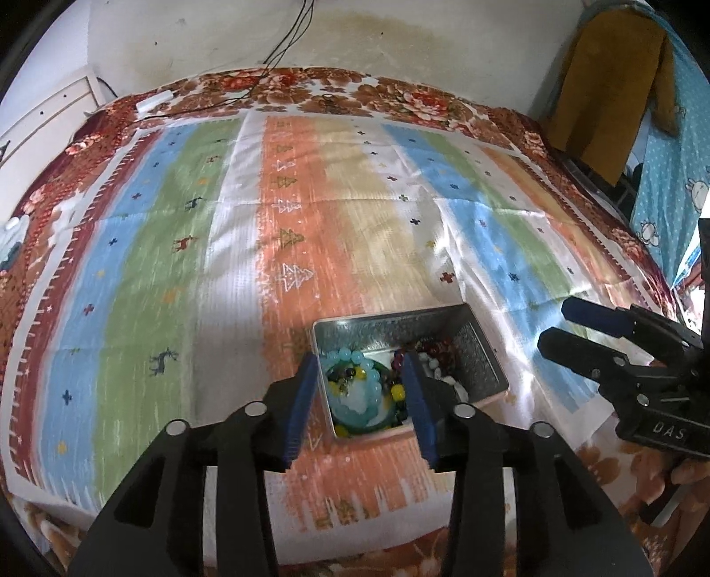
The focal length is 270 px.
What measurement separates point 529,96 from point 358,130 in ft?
3.543

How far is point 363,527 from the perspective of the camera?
0.513ft

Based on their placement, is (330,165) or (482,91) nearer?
(330,165)

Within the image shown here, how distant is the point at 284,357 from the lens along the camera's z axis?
241 mm

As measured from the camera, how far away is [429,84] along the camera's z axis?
879 millimetres

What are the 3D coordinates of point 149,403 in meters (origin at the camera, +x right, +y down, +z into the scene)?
(-0.189, 0.099, 0.176)

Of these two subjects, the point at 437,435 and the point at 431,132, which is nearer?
the point at 437,435

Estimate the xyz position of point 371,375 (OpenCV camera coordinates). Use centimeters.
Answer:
(1.1, 7.3, 23.5)

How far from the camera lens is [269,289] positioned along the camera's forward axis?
0.283 metres

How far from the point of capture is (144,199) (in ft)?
1.077

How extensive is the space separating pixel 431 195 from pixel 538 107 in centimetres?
124.4

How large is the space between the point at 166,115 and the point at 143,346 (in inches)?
31.14

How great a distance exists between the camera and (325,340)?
222 millimetres

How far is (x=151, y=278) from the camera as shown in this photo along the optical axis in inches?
9.95

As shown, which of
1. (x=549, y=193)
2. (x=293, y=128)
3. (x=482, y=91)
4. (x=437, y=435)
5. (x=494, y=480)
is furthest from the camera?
(x=482, y=91)

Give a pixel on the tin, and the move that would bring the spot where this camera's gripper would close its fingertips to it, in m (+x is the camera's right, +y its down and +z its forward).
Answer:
(482, 351), offset (0.105, 0.015, 0.083)

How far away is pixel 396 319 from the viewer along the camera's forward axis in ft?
0.721

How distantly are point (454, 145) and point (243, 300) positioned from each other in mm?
748
